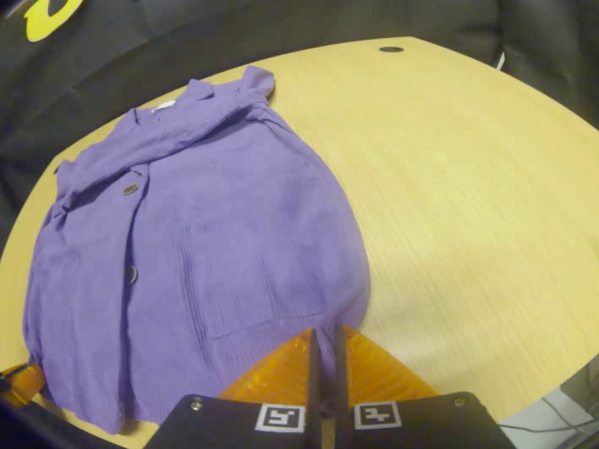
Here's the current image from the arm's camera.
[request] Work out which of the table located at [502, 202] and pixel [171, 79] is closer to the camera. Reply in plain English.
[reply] Depth-wise, of the table located at [502, 202] and pixel [171, 79], the nearer is the table located at [502, 202].
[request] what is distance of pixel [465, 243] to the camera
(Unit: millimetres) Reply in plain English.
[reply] From the lens, pixel [465, 243] is about 146 millimetres away.
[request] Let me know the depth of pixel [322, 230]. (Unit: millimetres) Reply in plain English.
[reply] Pixel [322, 230] appears at a camera distance of 174 millimetres.
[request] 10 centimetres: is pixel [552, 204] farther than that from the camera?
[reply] yes
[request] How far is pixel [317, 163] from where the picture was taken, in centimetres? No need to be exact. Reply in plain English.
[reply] The range from the camera to pixel [317, 163] is 21 centimetres.
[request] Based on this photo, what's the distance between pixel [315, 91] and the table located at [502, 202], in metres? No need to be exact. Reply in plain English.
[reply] Measured point to point, pixel [315, 91] and the table located at [502, 202] are 0.27 metres apart.
